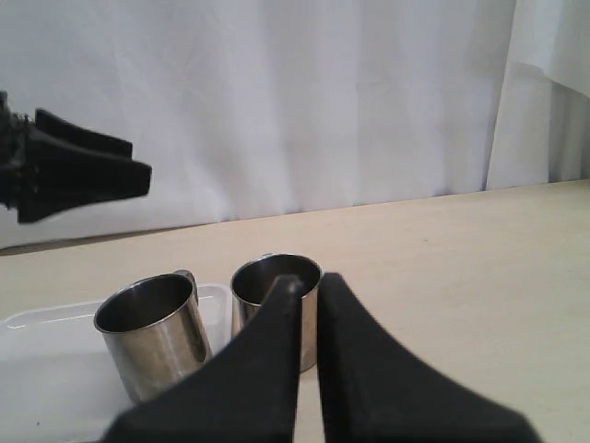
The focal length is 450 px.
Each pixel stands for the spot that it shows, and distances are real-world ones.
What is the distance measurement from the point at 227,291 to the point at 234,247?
0.124m

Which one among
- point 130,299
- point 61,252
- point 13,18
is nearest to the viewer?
point 130,299

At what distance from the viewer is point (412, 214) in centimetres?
68.5

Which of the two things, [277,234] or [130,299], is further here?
[277,234]

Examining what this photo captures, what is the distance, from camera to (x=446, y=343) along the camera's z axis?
1.388 ft

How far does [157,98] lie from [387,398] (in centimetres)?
62.6

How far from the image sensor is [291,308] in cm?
9.4

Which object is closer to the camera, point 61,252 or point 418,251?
point 418,251

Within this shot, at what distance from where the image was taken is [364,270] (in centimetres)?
55.1

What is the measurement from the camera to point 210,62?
61.2 centimetres

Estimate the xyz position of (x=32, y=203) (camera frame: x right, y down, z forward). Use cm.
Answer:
(-15.1, 0.0, 26.6)

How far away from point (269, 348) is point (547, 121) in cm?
74.4

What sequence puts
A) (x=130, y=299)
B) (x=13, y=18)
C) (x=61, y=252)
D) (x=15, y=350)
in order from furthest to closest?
1. (x=61, y=252)
2. (x=13, y=18)
3. (x=15, y=350)
4. (x=130, y=299)

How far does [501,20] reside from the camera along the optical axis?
624 mm

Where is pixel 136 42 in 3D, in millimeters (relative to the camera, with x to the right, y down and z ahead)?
(-204, -208, 593)

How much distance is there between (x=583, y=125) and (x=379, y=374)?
0.785m

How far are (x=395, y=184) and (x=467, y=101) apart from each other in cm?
16.0

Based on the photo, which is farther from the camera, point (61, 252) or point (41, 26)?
point (61, 252)

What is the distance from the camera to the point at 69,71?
600 millimetres

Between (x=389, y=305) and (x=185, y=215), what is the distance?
366mm

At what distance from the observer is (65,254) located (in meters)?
0.676

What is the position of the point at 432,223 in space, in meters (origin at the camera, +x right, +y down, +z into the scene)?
(0.198, 0.029, 0.650)

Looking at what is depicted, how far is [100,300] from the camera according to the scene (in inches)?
21.04
